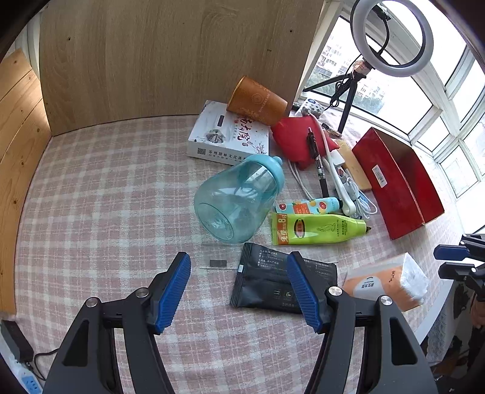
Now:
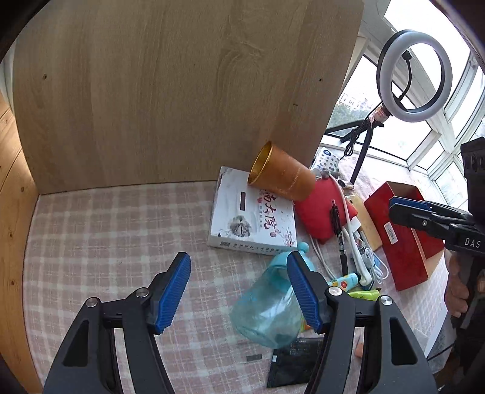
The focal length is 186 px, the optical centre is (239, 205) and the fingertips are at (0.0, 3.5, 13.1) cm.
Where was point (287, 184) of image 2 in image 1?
[257, 106]
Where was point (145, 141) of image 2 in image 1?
[145, 84]
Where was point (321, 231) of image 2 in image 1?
[297, 154]
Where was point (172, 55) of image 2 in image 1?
[167, 16]
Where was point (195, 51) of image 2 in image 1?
[184, 13]
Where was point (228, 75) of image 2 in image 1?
[210, 30]
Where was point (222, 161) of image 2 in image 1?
[207, 96]
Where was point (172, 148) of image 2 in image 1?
[165, 86]
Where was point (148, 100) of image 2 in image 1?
[148, 51]
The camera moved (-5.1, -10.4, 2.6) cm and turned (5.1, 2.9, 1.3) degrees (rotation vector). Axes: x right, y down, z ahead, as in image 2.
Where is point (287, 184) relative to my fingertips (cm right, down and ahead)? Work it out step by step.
In image 1: (257, 106)
Lens distortion: too large to triangulate
Depth ≈ 24.3 cm
Right of the camera ≈ 6.4 cm
Down from the camera ≈ -2.9 cm
From the fingertips = (right, down, depth) - fingertips = (6.4, -2.9, 24.3) - (0.0, 3.5, 13.1) = (6.4, -6.4, 11.2) cm
If I closed now, would that point be between the fingertips? no
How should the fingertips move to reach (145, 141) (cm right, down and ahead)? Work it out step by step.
In image 1: (145, 84)
Lens distortion: too large to triangulate
Depth ≈ 22.5 cm
Right of the camera ≈ -13.1 cm
Down from the camera ≈ -8.9 cm
From the fingertips = (right, down, depth) - fingertips = (-13.1, -8.9, 22.5) - (0.0, 3.5, 13.1) = (-13.1, -12.4, 9.4) cm
If I closed now, would that point be between the fingertips? no
